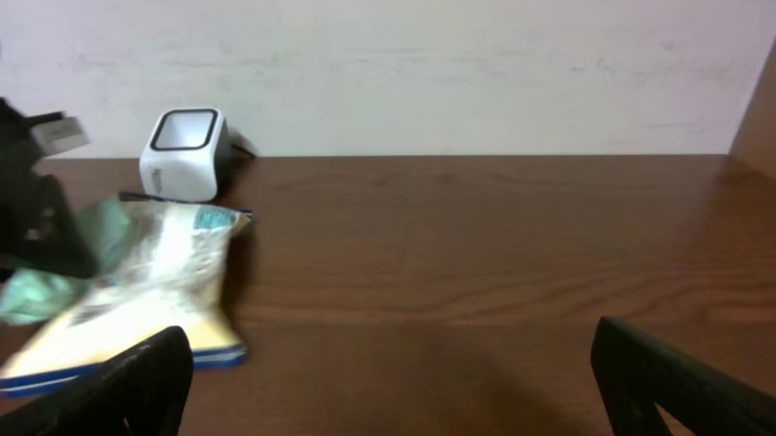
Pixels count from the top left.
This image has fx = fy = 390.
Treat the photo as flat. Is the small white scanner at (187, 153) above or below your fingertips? The small white scanner at (187, 153) appears above the fingertips in the photo.
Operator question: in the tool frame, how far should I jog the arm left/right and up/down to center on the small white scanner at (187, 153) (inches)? To center the small white scanner at (187, 153) on the tool axis, the gripper moves 9.3 in to the left and 2.1 in down.
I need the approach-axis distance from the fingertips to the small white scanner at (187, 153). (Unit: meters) The remaining forward travel before the fingers are even with the small white scanner at (187, 153) is 0.378 m.
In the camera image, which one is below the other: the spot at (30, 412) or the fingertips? The spot at (30, 412) appears below the fingertips in the camera image.
